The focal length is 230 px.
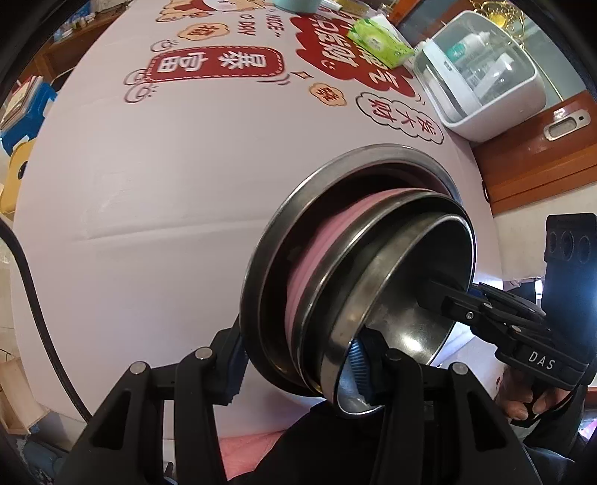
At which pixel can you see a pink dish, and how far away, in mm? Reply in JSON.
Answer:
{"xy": [313, 254], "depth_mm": 84}

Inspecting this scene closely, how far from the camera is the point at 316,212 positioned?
0.09 m

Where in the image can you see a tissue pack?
[381,45]

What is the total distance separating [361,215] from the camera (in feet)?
0.26

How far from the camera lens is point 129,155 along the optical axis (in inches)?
7.08

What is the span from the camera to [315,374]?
0.09 m

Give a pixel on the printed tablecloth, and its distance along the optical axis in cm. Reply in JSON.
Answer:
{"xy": [149, 187], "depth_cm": 18.5}

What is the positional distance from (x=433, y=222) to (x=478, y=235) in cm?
39.8

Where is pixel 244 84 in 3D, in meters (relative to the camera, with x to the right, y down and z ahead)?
(-0.069, -0.220, 0.234)

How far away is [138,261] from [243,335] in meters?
0.15

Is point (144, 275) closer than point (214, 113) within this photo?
Yes

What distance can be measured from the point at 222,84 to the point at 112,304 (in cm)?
28.4

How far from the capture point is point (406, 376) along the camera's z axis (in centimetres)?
6.1

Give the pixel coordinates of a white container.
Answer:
(481, 78)

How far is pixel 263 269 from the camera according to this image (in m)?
0.09

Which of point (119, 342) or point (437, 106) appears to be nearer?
point (119, 342)

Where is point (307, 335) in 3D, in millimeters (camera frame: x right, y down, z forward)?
(4, 31, 83)

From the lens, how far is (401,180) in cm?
11.1

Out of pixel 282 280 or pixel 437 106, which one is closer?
pixel 282 280

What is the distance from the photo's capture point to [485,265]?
1.109 feet

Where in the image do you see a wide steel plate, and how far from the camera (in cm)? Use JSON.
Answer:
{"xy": [261, 269], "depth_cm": 8.6}

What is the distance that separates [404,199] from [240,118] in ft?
0.73
